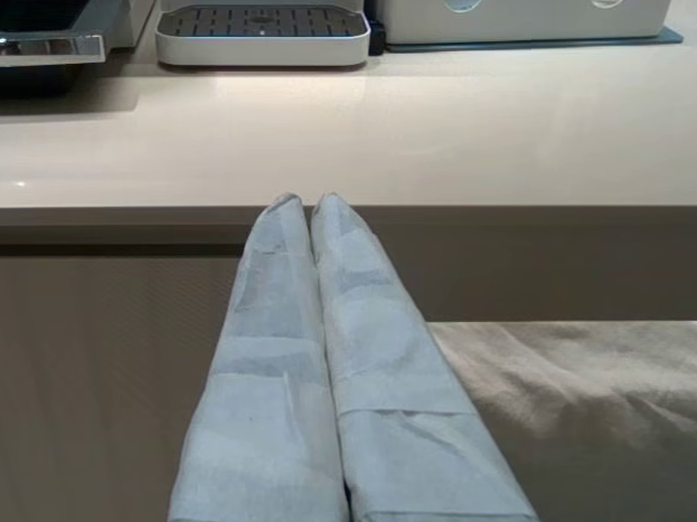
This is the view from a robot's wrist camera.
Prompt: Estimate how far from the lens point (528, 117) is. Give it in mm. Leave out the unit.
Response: 581

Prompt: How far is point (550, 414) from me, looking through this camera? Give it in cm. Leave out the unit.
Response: 79.1

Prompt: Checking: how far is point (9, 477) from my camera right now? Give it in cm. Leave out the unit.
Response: 57.1

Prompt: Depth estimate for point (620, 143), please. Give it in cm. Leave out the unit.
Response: 55.7

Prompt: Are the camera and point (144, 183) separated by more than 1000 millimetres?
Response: No

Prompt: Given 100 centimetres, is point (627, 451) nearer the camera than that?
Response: Yes

